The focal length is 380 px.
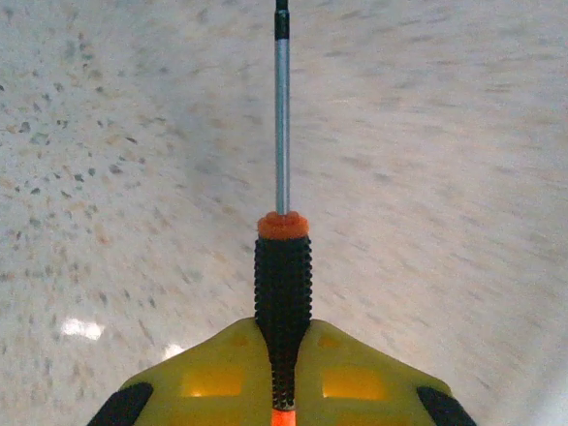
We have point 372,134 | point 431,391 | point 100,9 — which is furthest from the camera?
point 372,134

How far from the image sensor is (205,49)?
12.2 centimetres

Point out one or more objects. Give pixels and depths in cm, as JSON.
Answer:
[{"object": "screwdriver", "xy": [281, 275], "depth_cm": 8.3}]

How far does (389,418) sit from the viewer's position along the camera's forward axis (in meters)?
0.058

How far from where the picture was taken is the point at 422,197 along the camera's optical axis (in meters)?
0.146

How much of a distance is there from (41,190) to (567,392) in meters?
0.233

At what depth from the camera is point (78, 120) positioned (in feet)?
0.395

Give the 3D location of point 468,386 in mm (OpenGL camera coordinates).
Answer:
(82, -78, -169)

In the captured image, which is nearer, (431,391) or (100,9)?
(431,391)

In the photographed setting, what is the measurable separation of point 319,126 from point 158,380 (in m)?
0.097

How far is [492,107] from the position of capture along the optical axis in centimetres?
14.2

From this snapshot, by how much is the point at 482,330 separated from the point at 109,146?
0.166 metres

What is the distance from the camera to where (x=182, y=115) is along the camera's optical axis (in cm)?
12.5

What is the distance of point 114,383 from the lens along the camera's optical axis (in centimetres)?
14.2

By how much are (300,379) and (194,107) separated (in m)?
0.094

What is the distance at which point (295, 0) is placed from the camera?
0.403ft

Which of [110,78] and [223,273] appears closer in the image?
[110,78]

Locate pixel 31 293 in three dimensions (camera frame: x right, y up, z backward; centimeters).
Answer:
(-8.9, -2.8, -13.0)
